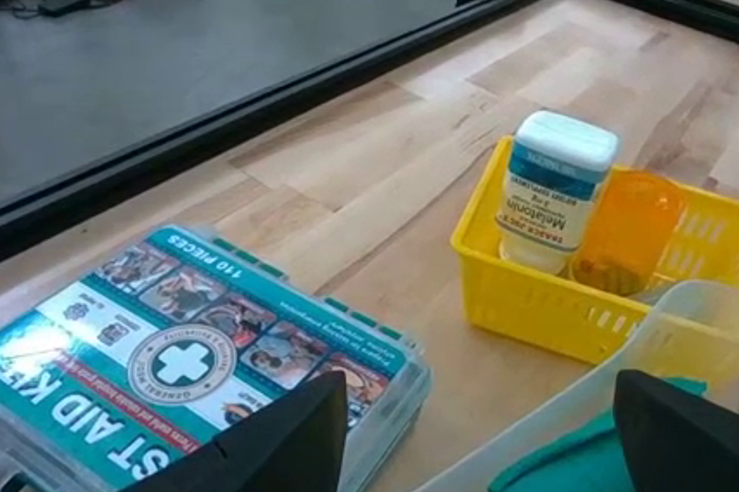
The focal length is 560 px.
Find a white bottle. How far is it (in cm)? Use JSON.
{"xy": [565, 149], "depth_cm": 26.3}
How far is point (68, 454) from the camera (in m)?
0.169
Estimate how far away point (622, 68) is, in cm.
55.3
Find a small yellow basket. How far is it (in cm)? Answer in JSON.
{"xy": [530, 305], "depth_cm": 26.2}
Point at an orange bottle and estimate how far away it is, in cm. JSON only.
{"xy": [634, 219], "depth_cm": 29.6}
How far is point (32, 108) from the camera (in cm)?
180.5
